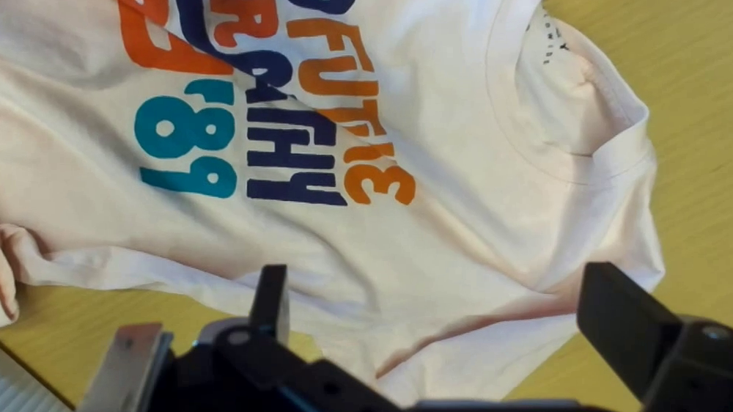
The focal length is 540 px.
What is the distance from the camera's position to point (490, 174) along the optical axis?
1.021 ft

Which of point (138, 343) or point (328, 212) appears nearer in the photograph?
point (138, 343)

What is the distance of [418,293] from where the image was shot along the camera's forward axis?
320mm

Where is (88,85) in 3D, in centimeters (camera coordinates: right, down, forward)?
(-14.8, -6.4, 28.4)

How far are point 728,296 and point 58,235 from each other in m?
0.402

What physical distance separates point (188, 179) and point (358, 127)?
9.9cm

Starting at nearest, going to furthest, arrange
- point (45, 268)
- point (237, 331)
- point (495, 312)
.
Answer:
point (237, 331), point (45, 268), point (495, 312)

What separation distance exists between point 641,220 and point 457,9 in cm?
15.2

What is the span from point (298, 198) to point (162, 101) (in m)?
0.091

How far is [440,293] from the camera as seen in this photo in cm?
32.1

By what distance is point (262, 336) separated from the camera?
11.3 cm

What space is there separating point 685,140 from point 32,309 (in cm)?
39.2

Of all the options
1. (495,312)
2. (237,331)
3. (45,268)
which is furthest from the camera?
(495,312)

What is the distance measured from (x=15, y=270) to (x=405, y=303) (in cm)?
21.8

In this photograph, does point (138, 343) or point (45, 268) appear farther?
point (45, 268)

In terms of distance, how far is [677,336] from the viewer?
0.124 meters

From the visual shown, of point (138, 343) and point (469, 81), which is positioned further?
point (469, 81)

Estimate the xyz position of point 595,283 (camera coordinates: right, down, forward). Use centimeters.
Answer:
(6.5, 2.2, 15.5)

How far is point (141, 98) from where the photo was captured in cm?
28.9

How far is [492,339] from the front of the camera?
31.8 cm

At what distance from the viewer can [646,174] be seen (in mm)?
299

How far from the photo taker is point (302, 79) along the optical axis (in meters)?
0.292

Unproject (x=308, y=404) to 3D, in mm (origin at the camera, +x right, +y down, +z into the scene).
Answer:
(-9, 32, 86)
